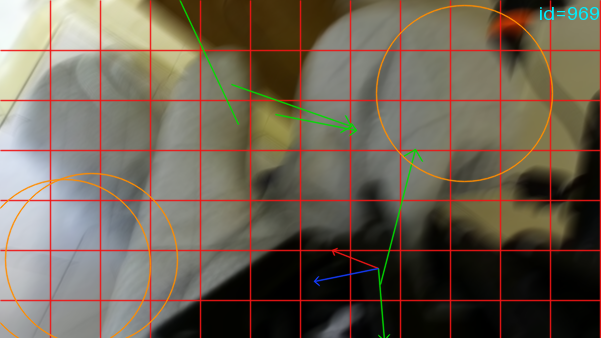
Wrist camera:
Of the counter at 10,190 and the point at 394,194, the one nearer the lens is the point at 394,194.
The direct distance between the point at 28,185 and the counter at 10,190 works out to 1.4 cm.
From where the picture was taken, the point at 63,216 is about 41.7 cm away.
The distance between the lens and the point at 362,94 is 15.6 cm.
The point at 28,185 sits 39.2 cm from the camera.
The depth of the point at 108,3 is 41.2 cm.
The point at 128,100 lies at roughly 39.9 cm from the camera.
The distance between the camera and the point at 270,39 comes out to 171.9 cm.
